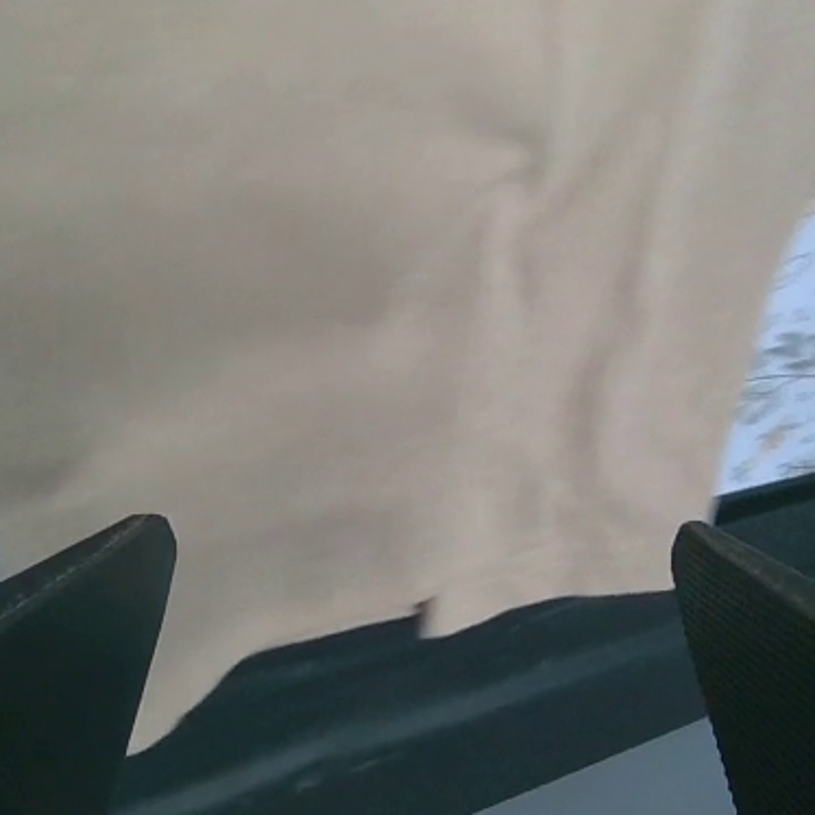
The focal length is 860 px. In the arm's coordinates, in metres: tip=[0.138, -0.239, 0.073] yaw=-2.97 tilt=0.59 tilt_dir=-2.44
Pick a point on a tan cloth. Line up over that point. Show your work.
Tan cloth: pixel (341, 238)
Where the gripper would land: (287, 386)
Offset right in the image: about 0.015 m
Offset up in the image: about 0.033 m
Image right, in the arm's axes = (cos(yaw), sin(yaw)) = (cos(-2.97), sin(-2.97)) = (-0.985, -0.171)
Image up, in the arm's axes = (-sin(yaw), cos(yaw)) = (0.171, -0.985)
Move = offset right * image right + offset up * image up = 0.015 * (-0.985, -0.171) + 0.033 * (0.171, -0.985) = (-0.009, -0.035) m
Goal = tip + move = (0.138, -0.239) + (-0.009, -0.035) = (0.129, -0.274) m
Length of the move = sqrt((-0.009)^2 + (-0.035)^2) = 0.036 m
Lined up to begin with (within 0.02 m)? 0.036 >= 0.02, so no
